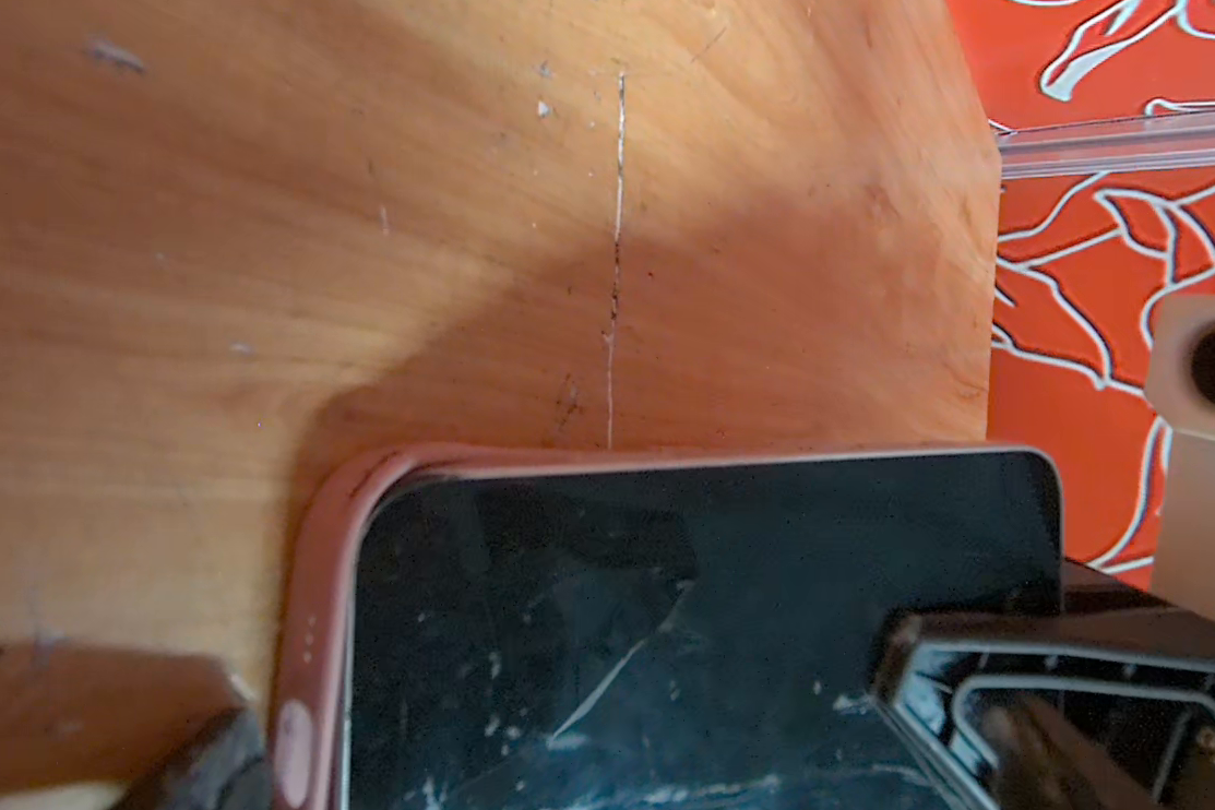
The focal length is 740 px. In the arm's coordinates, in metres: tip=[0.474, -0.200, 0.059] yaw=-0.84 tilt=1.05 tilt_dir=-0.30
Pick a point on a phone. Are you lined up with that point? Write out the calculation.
Phone: at (635, 656)
Spot straight below the gripper: (476, 696)
Error right in the image ≈ 0.025 m
Error up in the image ≈ -0.001 m
Image right, in the arm's axes = (cos(yaw), sin(yaw)) = (cos(-0.84), sin(-0.84)) = (0.667, -0.745)
Image up, in the arm's axes = (-sin(yaw), cos(yaw)) = (0.745, 0.667)
Move = error right · image right + error up · image up = 0.025 · (0.667, -0.745) + (-0.001) · (0.745, 0.667) = (0.016, -0.019) m
Goal = tip + move = (0.474, -0.200) + (0.016, -0.019) = (0.490, -0.219) m
Length of the move = √(0.016² + (-0.019)²) = 0.025 m
Lined up (within 0.02 m)? 0.025 ≥ 0.02, so no
